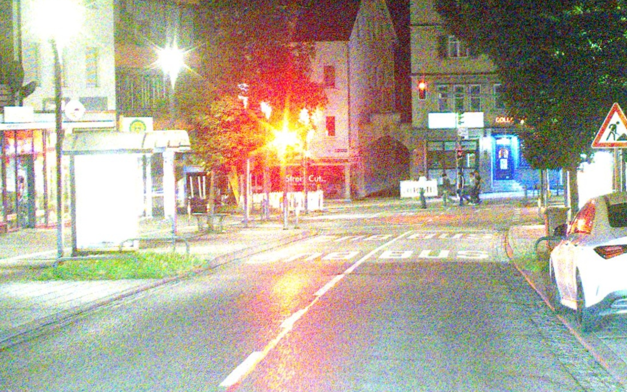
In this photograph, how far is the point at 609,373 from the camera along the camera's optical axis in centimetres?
1679

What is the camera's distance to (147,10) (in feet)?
261

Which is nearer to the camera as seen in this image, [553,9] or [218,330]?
[218,330]

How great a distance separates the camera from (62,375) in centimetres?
1678

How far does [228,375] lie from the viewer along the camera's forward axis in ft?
52.7

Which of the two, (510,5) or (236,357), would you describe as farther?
(510,5)

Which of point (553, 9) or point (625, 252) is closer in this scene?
point (625, 252)

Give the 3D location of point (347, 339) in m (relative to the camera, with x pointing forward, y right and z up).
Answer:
(20.13, 0.35, -1.50)

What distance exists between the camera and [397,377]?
16.0 m

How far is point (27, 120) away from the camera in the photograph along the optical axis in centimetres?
5412

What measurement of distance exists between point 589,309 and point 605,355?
2.13 metres

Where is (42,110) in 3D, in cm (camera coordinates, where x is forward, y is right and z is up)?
(6567, -923, 289)

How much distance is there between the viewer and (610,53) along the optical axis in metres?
33.7

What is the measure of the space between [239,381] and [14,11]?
162ft

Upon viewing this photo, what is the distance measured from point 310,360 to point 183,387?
2.59m

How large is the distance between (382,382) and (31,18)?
51.0m

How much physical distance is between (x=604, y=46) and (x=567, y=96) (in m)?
1.07

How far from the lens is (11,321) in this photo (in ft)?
77.4

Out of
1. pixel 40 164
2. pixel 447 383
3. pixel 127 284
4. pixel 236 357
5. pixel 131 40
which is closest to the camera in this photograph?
pixel 447 383

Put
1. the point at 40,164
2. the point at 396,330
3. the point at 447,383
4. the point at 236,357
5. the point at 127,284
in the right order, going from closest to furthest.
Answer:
the point at 447,383 → the point at 236,357 → the point at 396,330 → the point at 127,284 → the point at 40,164

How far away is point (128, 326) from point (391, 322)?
312 cm

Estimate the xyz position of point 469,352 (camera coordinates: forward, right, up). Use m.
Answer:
(18.74, 1.53, -1.52)

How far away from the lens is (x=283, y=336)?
794 inches
